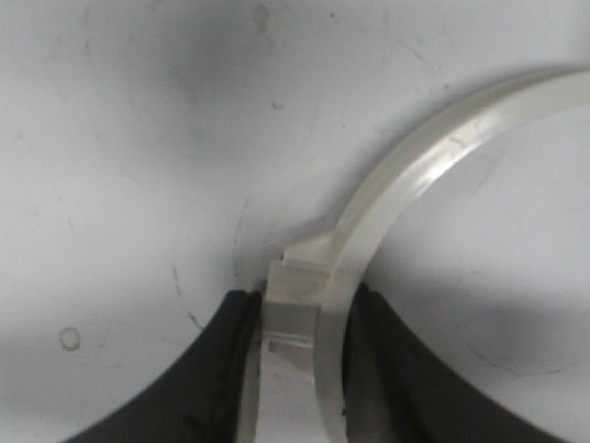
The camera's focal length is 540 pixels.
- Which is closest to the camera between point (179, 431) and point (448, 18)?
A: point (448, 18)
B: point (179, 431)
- B
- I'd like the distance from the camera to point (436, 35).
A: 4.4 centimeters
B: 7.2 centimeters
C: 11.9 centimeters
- C
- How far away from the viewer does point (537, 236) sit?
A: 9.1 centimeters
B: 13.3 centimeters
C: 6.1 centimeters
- B
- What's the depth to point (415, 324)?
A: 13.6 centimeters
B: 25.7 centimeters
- A
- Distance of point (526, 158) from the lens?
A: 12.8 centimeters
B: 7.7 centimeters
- A
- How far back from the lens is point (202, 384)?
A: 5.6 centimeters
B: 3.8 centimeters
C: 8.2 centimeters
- C
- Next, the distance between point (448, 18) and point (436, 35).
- 0.4 centimeters
